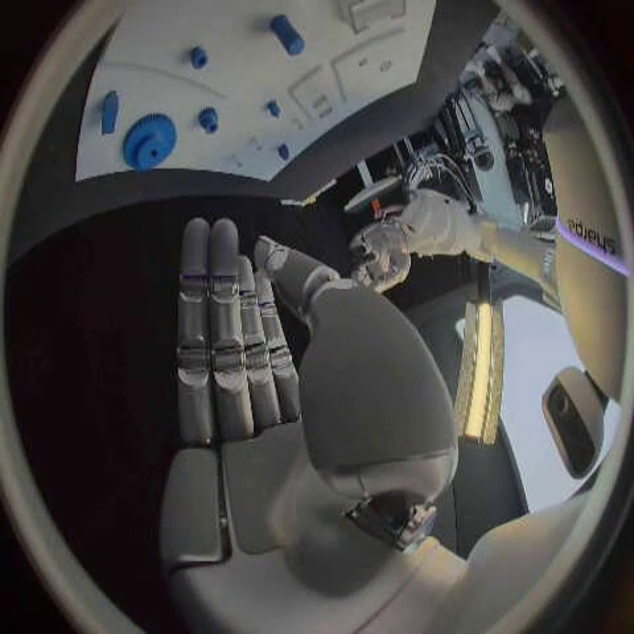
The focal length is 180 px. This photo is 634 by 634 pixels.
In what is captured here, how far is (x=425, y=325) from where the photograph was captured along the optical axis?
218.2 cm

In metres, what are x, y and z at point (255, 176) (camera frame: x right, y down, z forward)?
(-0.127, -0.250, 0.335)

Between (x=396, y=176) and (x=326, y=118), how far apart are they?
1406mm

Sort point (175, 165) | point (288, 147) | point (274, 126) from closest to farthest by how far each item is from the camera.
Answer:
point (175, 165), point (274, 126), point (288, 147)

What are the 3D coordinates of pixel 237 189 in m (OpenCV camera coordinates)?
(-0.176, -0.238, 0.351)

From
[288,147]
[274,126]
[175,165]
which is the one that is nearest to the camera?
[175,165]

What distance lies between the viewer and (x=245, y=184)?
1.145 feet

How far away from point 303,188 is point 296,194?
0.040 meters

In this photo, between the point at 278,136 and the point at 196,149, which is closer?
the point at 196,149

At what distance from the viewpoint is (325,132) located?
307 millimetres

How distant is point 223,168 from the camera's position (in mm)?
247

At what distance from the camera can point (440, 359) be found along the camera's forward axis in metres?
1.847

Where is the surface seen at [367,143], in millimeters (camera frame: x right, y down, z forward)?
(171, -435, 439)

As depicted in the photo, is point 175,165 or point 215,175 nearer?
point 175,165

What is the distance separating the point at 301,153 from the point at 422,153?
1.176 m

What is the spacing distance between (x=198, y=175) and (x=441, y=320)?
2663 millimetres

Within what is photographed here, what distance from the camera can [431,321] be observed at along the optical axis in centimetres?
214.9

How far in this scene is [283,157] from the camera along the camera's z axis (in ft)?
0.965

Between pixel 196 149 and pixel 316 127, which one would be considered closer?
pixel 196 149

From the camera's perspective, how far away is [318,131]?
0.291m

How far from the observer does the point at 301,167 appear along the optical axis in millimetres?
421

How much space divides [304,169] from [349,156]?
6.89 inches

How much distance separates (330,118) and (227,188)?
24.3 cm
